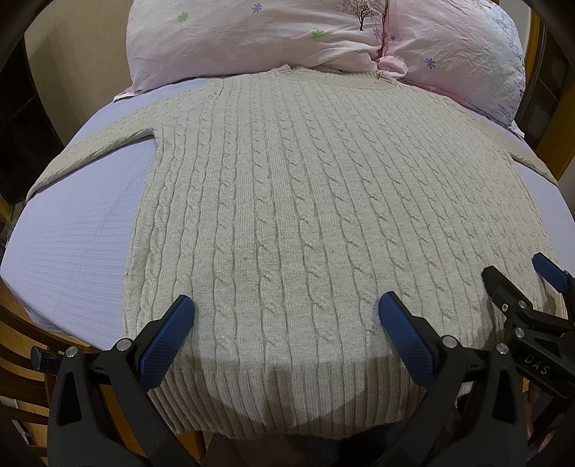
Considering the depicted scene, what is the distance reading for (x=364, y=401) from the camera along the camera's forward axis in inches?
3.27

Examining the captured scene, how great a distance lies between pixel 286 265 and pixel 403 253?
0.233 feet

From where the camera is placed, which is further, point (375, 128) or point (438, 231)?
point (375, 128)

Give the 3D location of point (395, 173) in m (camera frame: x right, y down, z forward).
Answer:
(0.087, -0.051, 0.159)

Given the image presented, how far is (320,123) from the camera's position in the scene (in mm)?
197

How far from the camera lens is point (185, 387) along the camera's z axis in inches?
3.33

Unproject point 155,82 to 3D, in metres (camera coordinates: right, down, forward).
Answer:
(-0.257, -0.302, 0.302)

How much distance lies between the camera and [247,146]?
0.576 feet

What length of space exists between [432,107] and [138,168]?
403 mm

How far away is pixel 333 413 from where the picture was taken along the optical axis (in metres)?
0.081

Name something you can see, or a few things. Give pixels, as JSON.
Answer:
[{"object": "lavender sheet", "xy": [83, 230]}, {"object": "beige cable-knit sweater", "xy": [288, 201]}]

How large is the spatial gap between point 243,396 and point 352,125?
0.772 ft

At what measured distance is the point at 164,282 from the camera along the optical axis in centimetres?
11.1

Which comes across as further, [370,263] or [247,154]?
[247,154]

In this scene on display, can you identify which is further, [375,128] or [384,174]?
[375,128]

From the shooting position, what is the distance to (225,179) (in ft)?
0.503

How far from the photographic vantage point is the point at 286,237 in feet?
0.420
